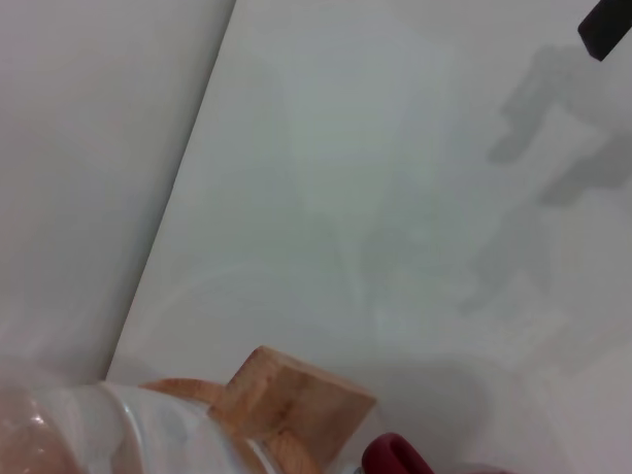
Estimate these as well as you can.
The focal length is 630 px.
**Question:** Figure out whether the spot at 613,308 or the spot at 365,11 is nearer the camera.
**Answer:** spot at 613,308

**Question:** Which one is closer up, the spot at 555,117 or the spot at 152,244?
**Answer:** spot at 555,117

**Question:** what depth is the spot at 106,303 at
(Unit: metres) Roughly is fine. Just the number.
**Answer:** 0.42

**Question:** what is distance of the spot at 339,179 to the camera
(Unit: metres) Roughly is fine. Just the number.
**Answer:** 0.39

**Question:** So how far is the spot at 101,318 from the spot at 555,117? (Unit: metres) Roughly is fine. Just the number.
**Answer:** 0.31

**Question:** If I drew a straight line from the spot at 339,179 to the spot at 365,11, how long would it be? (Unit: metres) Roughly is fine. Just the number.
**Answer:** 0.12

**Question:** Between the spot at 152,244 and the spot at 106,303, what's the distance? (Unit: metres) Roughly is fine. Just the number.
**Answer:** 0.05

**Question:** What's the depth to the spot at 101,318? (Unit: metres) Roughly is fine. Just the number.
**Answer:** 0.41

